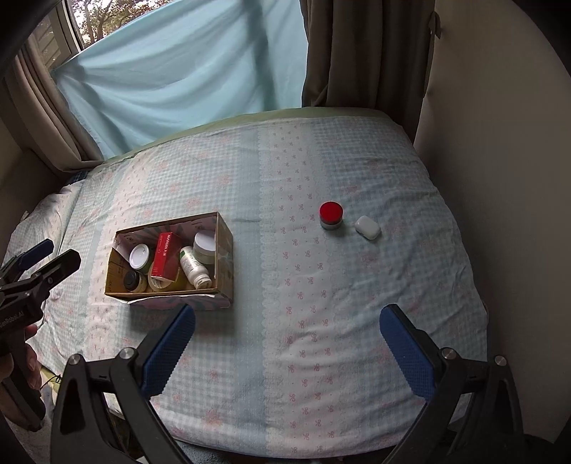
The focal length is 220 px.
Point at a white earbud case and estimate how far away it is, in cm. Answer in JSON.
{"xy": [368, 227], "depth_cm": 47.2}
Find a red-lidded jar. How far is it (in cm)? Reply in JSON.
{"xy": [331, 214], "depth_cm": 47.4}
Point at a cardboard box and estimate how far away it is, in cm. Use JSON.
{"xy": [225, 250], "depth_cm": 44.8}
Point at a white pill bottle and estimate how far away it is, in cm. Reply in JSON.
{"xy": [193, 268], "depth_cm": 43.9}
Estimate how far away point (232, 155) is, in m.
0.643
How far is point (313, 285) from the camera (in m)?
0.451
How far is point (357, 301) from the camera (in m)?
0.423
